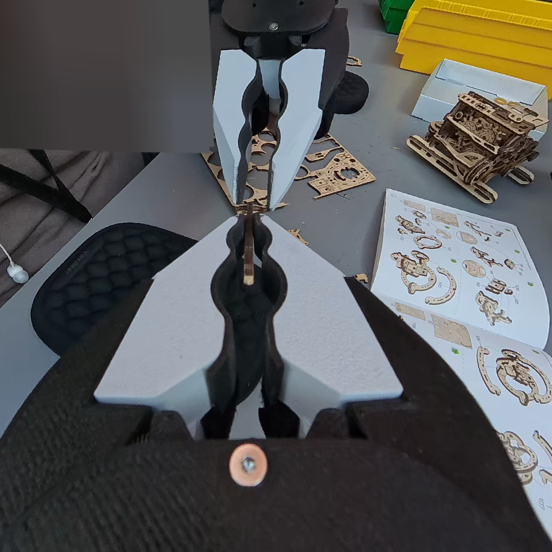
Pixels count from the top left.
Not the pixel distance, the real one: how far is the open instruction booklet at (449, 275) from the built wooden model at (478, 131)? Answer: Roughly 19.5 cm.
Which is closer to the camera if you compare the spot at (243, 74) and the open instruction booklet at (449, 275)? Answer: The spot at (243, 74) is closer to the camera.
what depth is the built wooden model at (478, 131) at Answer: The depth is 36.5 cm.
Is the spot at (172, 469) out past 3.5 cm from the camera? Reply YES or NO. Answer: YES
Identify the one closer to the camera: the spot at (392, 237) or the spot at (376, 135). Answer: The spot at (392, 237), it seems.
